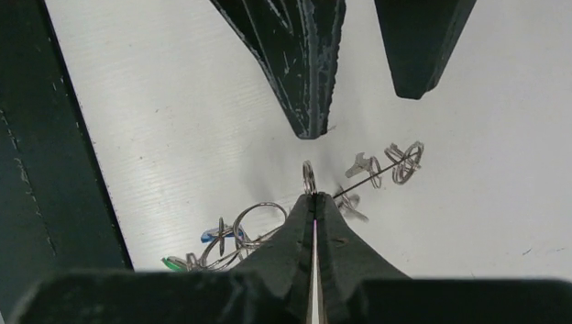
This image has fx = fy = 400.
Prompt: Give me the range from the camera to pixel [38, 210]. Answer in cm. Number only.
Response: 41.0

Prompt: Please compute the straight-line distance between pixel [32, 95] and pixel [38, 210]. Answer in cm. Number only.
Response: 11.2

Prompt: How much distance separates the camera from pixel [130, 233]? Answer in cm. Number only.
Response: 41.3

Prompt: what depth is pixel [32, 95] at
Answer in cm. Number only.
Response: 39.9

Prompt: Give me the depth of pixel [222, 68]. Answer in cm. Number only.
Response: 40.0

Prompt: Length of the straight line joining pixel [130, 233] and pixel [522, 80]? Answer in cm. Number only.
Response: 44.3

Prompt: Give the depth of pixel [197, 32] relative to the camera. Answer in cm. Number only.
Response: 39.6

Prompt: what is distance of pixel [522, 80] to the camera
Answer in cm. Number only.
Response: 40.7

